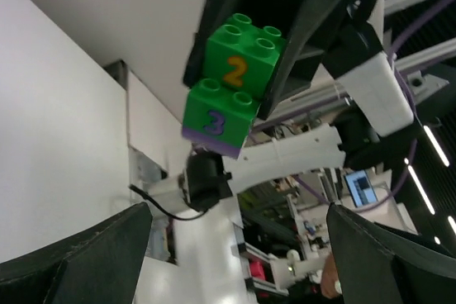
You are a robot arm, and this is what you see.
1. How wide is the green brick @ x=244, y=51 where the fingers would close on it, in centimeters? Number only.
3.2
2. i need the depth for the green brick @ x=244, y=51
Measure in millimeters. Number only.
143
